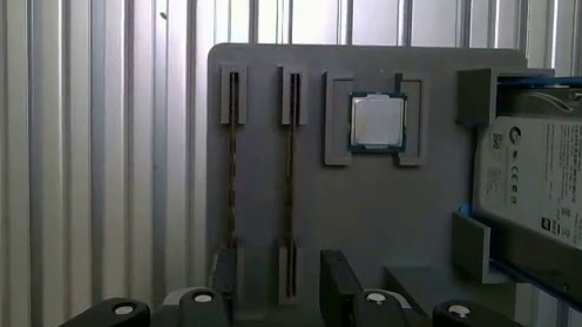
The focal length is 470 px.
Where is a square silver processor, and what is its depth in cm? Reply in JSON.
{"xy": [377, 117], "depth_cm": 28.4}
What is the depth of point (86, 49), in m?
0.293
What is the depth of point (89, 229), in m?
0.300
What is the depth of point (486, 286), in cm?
30.5
